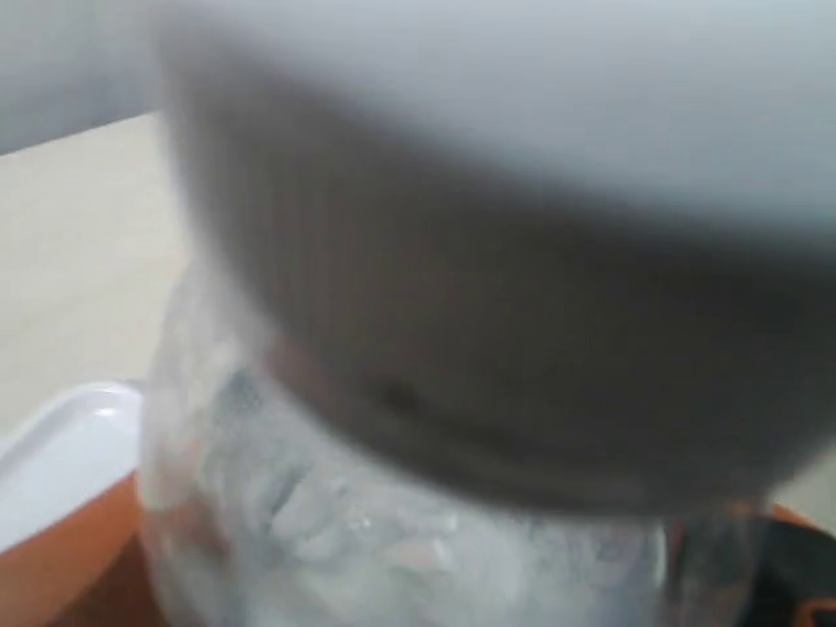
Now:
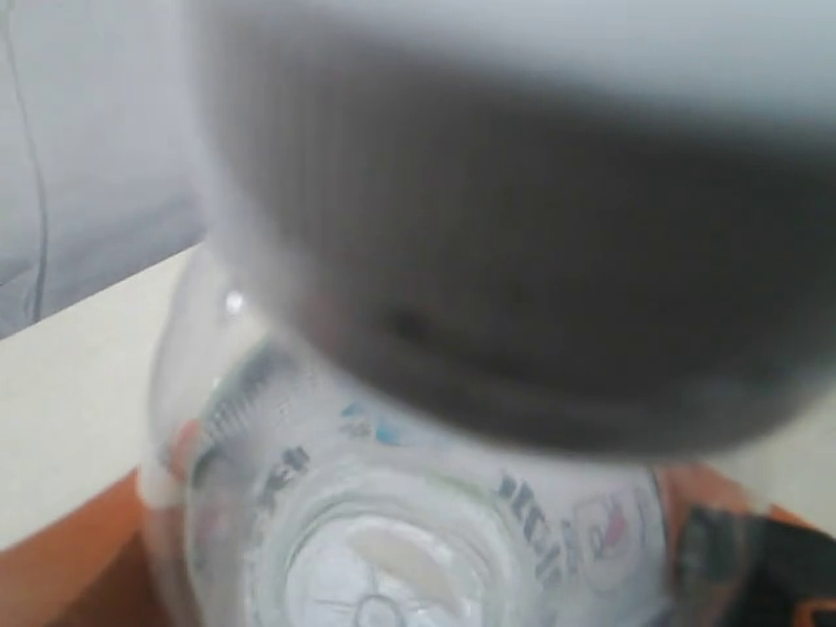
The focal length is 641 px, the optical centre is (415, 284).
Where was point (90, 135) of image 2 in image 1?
out of view
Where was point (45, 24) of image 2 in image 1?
out of view
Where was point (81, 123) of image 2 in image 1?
out of view
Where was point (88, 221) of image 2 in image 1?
out of view
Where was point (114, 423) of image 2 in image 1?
out of view
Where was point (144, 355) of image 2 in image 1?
out of view
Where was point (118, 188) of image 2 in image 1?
out of view
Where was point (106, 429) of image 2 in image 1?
out of view
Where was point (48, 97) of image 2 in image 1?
out of view
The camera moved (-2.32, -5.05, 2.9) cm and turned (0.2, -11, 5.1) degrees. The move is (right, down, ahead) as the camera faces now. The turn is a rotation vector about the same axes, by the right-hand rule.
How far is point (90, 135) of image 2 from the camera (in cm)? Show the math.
Match in image 1: out of view, so can't triangulate
Depth by eye: about 49.5 cm
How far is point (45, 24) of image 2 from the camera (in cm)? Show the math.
Match in image 1: out of view, so can't triangulate
Depth by eye: about 42.9 cm
